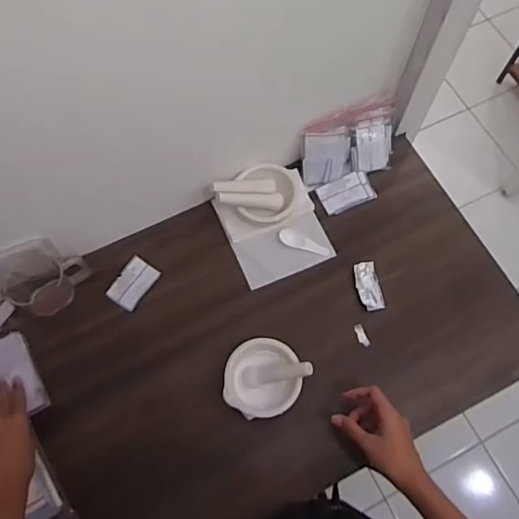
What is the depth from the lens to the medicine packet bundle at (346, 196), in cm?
83.9
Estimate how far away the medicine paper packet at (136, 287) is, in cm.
79.1
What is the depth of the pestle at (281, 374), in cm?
69.8
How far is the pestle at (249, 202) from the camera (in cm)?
78.6
